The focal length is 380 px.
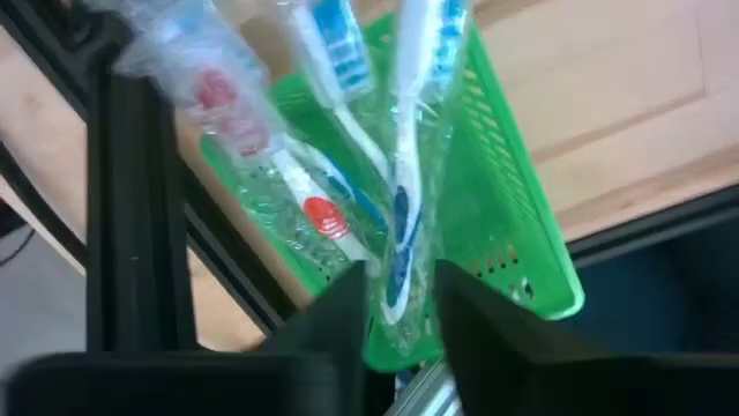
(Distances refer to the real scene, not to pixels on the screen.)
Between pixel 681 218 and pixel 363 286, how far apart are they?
0.23 metres

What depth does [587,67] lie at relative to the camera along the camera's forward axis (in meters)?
0.18

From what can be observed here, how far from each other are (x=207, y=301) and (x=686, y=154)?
314mm

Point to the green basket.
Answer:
[507,208]

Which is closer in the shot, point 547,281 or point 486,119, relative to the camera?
point 486,119

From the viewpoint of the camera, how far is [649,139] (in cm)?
19.8

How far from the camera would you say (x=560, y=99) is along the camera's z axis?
7.55 inches

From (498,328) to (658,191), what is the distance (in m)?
0.21

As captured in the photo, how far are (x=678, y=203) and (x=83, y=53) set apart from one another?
0.30 metres

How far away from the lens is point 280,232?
171 mm

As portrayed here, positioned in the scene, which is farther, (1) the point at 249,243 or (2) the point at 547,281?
(1) the point at 249,243

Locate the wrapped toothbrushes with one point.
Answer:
[397, 138]

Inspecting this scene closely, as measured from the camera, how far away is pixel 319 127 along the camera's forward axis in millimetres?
200

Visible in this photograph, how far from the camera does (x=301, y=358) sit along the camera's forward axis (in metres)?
0.04

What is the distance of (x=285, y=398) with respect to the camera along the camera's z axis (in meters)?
0.04

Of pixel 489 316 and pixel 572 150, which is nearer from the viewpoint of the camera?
pixel 489 316

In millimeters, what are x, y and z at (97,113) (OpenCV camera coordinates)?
(-92, -33, 125)

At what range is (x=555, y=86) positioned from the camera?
7.42 inches

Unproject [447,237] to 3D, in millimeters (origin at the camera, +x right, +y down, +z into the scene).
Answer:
(46, 16, 230)
